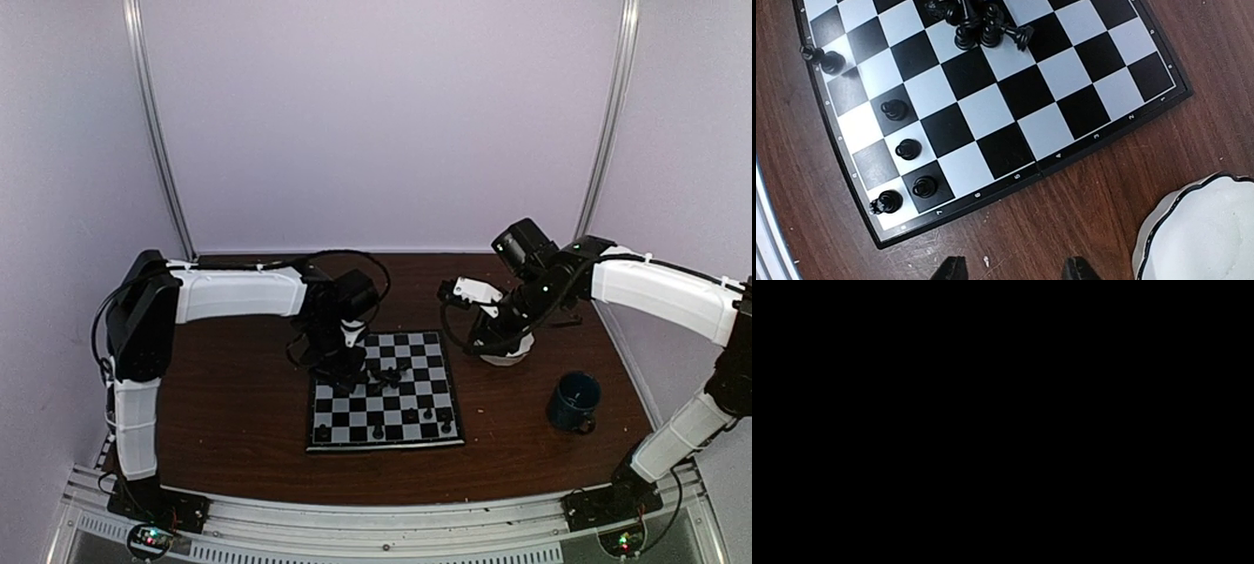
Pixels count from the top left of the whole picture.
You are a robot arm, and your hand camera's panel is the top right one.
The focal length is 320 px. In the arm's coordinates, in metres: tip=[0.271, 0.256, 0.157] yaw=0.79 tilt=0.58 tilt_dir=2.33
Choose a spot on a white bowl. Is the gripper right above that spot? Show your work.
White bowl: at (1206, 257)
Where the gripper would land: (1011, 205)
Gap right in the image: about 0.174 m
Gap up in the image: about -0.062 m
Image right, in the arm's axes = (cos(yaw), sin(yaw)) = (cos(0.79), sin(0.79)) = (0.704, 0.710)
Image up, in the arm's axes = (-sin(yaw), cos(yaw)) = (-0.710, 0.704)
Move = gap right * image right + gap up * image up = 0.174 * (0.704, 0.710) + (-0.062) * (-0.710, 0.704) = (0.167, 0.080) m
Goal = tip + move = (0.271, 0.256) + (0.167, 0.080) = (0.438, 0.336) m
Distance to move = sqrt(0.167^2 + 0.080^2) = 0.185 m
Lined up (within 0.02 m)? 0.185 >= 0.02, so no
